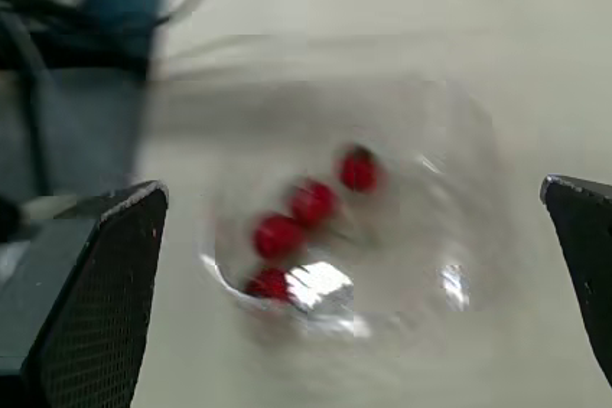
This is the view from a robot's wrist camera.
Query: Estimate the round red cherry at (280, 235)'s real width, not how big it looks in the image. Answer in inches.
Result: 1.1 inches
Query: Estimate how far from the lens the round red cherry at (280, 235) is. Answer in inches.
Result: 13.4 inches
